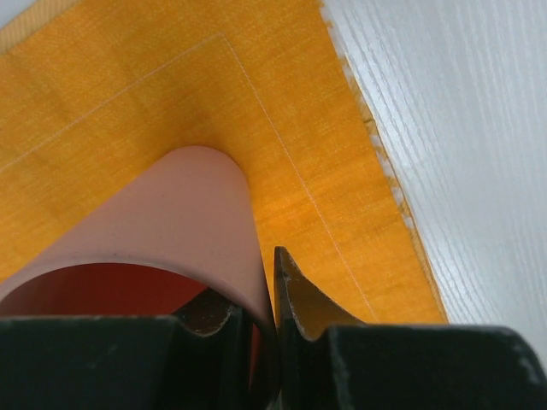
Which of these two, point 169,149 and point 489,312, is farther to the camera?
point 489,312

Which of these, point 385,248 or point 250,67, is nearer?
point 250,67

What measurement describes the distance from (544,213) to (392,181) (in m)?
0.112

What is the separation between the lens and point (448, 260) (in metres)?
0.238

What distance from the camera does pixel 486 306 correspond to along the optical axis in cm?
25.9

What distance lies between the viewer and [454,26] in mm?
170

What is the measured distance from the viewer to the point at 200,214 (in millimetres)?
110

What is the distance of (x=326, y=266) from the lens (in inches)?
9.24

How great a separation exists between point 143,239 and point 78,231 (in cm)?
2.3

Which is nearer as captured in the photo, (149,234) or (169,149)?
(149,234)

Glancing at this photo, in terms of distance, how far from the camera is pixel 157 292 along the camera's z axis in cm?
14.5

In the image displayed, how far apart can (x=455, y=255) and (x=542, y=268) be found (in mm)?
70

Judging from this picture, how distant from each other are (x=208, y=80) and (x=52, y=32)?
0.265ft

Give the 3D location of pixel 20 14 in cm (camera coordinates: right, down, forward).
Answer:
(-12.6, -9.6, 16.5)

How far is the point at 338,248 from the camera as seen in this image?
0.228 m

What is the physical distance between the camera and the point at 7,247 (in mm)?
225

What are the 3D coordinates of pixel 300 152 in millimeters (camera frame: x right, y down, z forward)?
(16, -33, 198)

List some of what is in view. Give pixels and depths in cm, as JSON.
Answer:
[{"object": "large white matte tabletop", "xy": [461, 128], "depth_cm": 19.5}, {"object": "pale pink plastic cup", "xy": [171, 213], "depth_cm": 10.4}]
